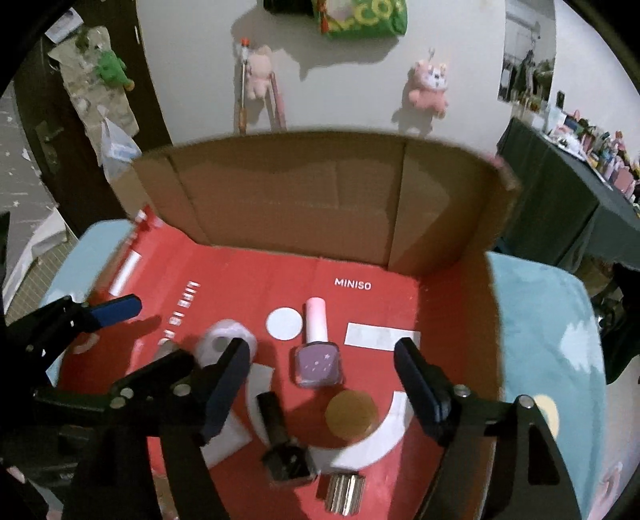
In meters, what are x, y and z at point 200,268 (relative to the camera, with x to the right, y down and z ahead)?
(-0.140, -0.011, 0.263)

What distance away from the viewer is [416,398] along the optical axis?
0.264 ft

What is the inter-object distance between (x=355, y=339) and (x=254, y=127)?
120.5 cm

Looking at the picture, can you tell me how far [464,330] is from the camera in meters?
0.17

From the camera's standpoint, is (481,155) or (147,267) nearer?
(481,155)

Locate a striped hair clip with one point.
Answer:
(343,491)

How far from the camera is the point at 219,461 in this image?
13.2cm

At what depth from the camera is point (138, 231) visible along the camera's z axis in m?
0.23

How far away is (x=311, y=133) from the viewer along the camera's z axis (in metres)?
0.15

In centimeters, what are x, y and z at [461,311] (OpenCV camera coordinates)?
(11.6, 2.8, 17.8)

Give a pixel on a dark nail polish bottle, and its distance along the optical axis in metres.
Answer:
(281, 444), 0.139 metres

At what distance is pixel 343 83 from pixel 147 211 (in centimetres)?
99.4

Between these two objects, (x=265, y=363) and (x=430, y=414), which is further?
(x=265, y=363)

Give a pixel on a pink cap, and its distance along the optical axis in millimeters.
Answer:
[317,320], 198 millimeters

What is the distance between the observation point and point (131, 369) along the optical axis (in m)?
0.19

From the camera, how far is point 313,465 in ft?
0.43

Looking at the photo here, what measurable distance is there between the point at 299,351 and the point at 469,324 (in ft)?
0.43

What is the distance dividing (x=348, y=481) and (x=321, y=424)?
53 millimetres

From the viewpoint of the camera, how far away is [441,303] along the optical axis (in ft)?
0.67

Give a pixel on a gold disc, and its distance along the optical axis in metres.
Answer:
[351,413], 0.151 metres

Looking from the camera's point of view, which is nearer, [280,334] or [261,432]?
[261,432]
